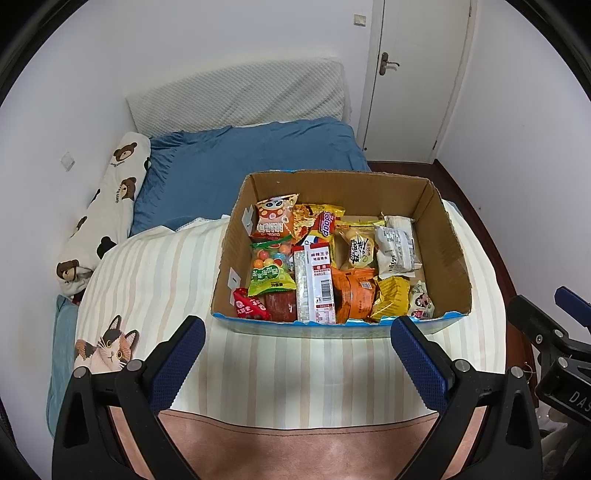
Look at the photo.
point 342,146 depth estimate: 1.138 m
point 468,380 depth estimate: 0.054 m
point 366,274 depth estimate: 0.344 m
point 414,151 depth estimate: 1.793 m
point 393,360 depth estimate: 0.298 m
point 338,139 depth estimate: 1.183 m
